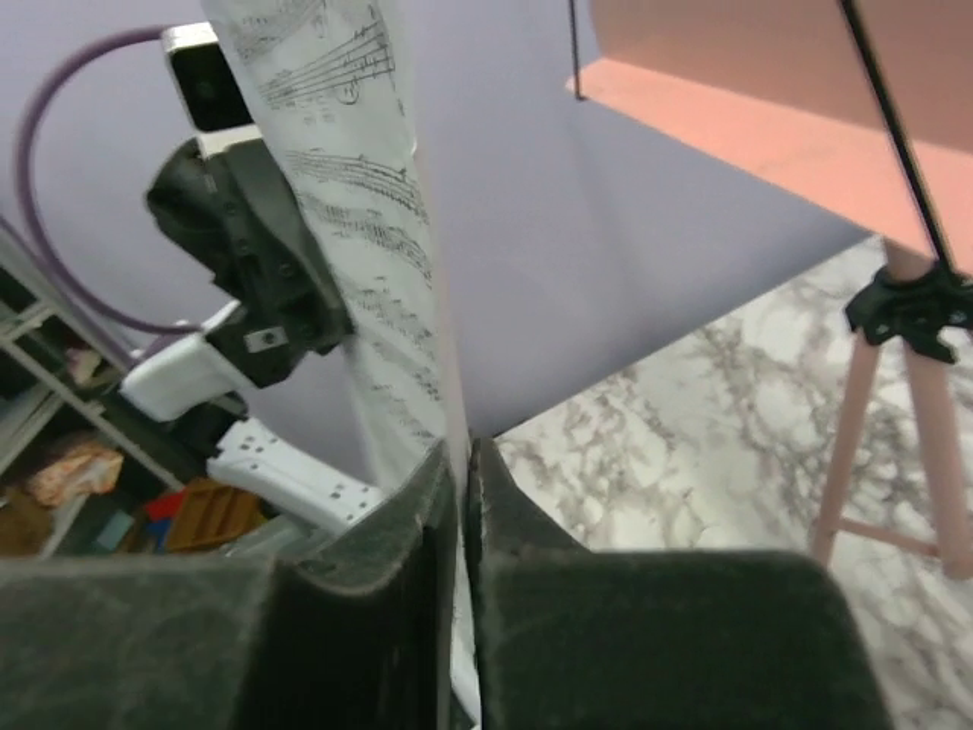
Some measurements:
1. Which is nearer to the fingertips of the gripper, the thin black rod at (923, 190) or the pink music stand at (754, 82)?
The thin black rod sits closer.
